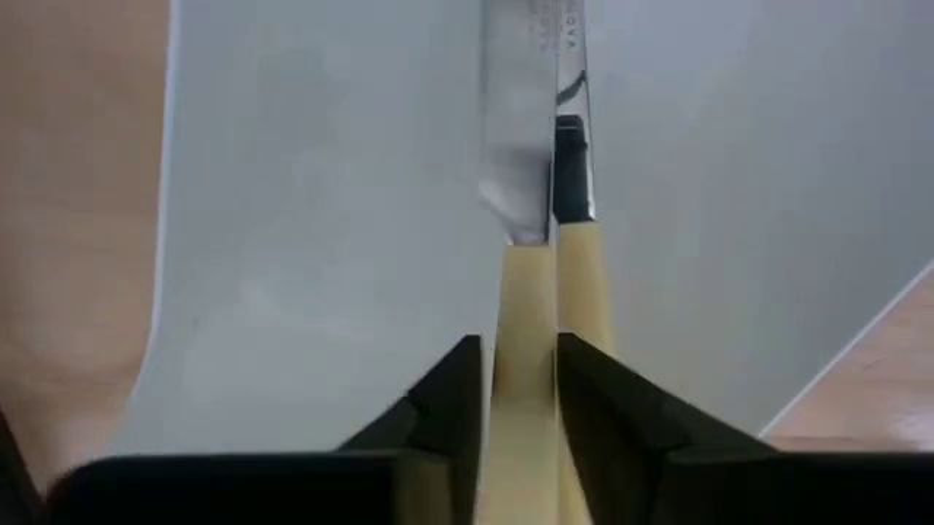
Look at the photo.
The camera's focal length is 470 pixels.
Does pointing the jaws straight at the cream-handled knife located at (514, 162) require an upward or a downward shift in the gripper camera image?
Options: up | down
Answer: up
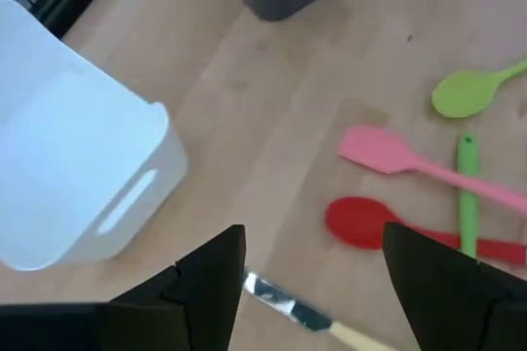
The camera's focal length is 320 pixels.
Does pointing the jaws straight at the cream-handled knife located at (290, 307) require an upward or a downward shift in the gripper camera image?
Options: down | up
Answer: down
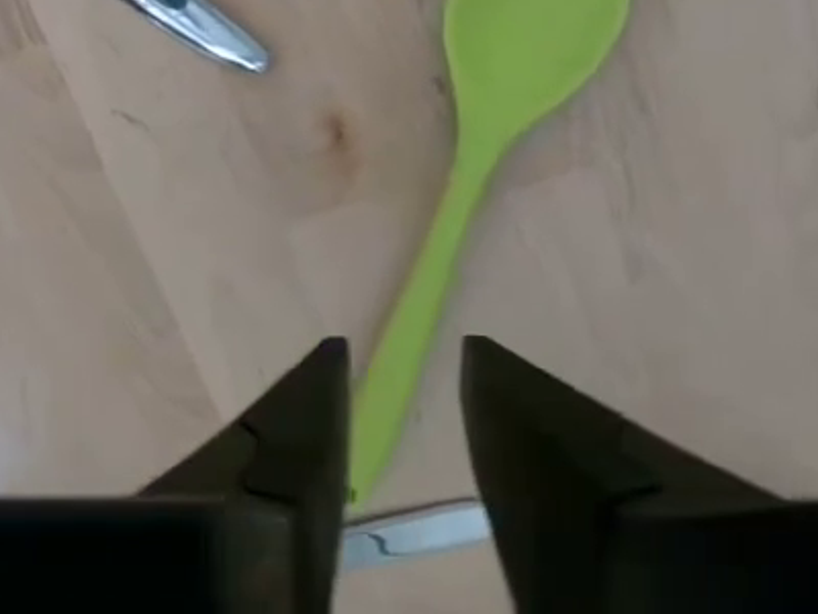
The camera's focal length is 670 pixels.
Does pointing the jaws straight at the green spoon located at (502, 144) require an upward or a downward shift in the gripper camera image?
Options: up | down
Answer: up
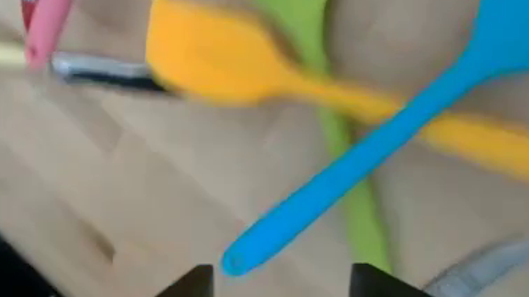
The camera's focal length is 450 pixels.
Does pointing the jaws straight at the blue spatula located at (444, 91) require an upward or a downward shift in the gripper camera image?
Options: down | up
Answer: up
